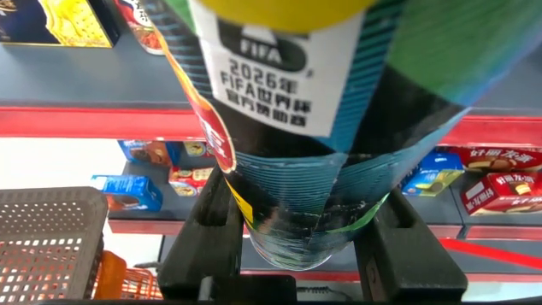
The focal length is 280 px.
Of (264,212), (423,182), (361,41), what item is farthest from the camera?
(423,182)

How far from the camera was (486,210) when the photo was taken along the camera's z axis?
643 millimetres

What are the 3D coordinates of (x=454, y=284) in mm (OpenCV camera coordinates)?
(42, 31, 64)

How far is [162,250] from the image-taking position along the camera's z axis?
0.963 m

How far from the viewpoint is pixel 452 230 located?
669 mm

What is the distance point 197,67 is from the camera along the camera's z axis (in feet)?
0.138

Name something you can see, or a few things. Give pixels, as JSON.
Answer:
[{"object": "mesh cart basket", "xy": [39, 230]}]

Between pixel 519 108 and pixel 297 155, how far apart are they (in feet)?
1.319

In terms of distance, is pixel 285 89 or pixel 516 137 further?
pixel 516 137

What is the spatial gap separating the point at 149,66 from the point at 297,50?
35.4 cm

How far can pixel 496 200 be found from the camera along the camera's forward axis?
0.600 meters

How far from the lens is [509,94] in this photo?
1.114 feet

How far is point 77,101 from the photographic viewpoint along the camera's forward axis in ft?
1.018

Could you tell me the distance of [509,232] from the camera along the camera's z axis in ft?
2.205

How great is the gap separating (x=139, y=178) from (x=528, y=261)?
1300mm

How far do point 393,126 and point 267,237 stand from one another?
5.9cm

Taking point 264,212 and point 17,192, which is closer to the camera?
point 264,212

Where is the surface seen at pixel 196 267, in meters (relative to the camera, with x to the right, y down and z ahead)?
(-0.019, 0.029, 0.069)
